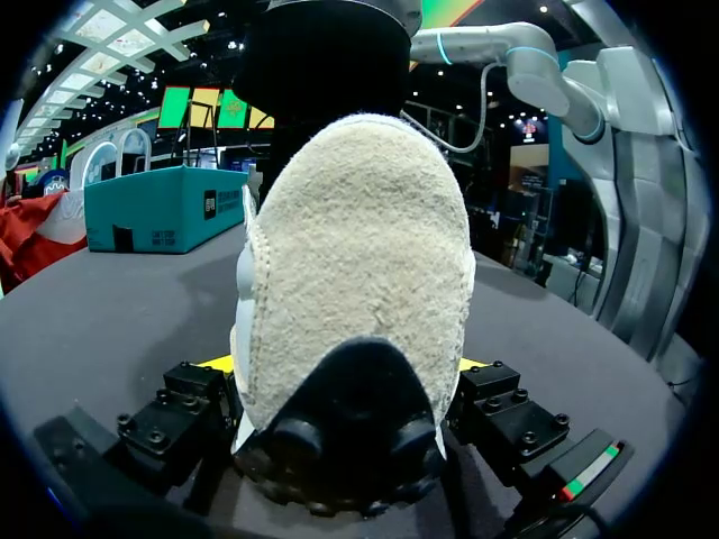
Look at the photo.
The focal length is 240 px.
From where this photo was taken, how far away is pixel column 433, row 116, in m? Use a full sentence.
In this image, the depth of pixel column 433, row 116 is roughly 2.009 metres.
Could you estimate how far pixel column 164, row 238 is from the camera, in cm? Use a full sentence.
Seen from the camera, pixel column 164, row 238 lies at a depth of 29.4 centimetres.
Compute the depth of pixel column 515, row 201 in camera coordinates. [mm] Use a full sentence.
In this image, the depth of pixel column 515, row 201 is roughly 2470 millimetres.
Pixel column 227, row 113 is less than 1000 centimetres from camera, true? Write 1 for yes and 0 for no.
1
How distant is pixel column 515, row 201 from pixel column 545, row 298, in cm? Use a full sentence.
Going straight from pixel column 545, row 298 to pixel column 515, row 201 covers 297.6 centimetres.
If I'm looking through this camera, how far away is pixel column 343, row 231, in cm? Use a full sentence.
From the viewpoint of this photo, pixel column 343, row 231 is 5.5 centimetres away.
